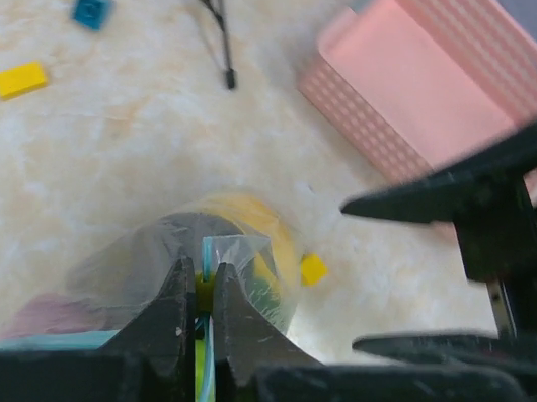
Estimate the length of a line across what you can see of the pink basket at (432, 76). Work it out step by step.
Real size ~ 21.8 cm
Edge pixels: (360, 151), (502, 9)
Size in pixels = sqrt((502 - 360)**2 + (151 - 9)**2) = 201 px
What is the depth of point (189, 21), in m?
0.501
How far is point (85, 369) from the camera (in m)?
0.034
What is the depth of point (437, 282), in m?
0.502
